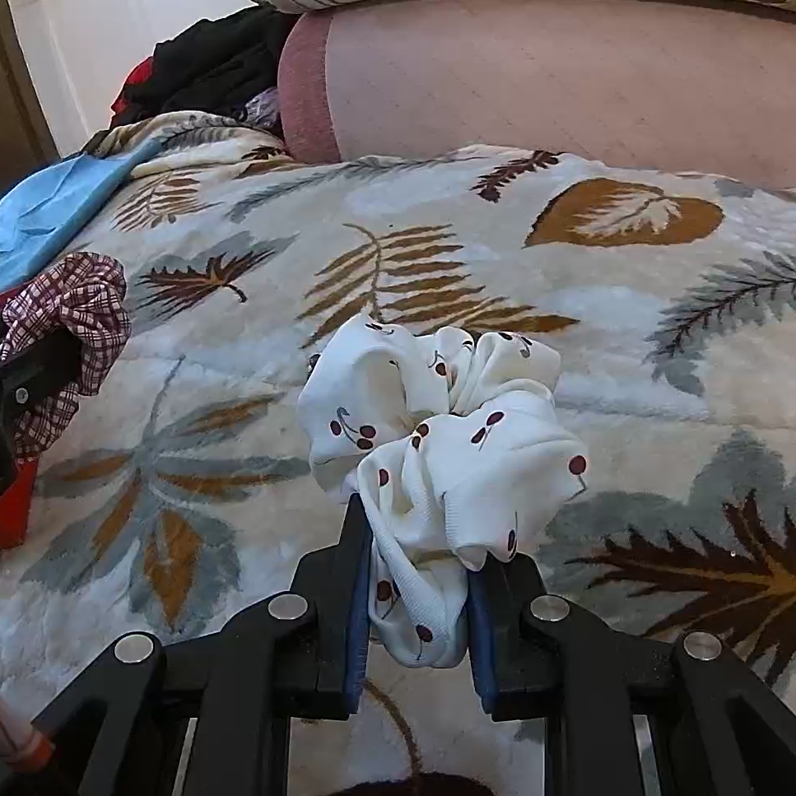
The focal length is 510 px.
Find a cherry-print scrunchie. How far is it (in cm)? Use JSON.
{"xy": [453, 448], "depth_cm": 9.1}
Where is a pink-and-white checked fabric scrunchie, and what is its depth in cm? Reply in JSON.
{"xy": [78, 295], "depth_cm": 15.2}
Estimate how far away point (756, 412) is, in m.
0.19
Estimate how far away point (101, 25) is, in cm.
78.2
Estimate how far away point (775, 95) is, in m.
0.33
